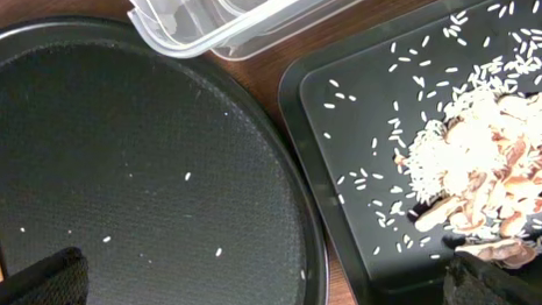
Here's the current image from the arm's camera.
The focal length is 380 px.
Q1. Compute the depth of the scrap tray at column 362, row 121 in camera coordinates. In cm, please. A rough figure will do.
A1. Somewhere near 25 cm.

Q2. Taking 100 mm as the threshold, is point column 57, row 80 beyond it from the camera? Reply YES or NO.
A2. YES.

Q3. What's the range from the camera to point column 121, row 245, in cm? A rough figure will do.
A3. Maybe 30 cm.

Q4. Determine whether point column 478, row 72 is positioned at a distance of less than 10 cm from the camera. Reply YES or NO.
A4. NO.

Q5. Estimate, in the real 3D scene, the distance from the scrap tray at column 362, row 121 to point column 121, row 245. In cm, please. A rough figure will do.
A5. Approximately 21 cm.

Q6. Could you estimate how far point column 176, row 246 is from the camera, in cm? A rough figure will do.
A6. Roughly 29 cm from the viewpoint.

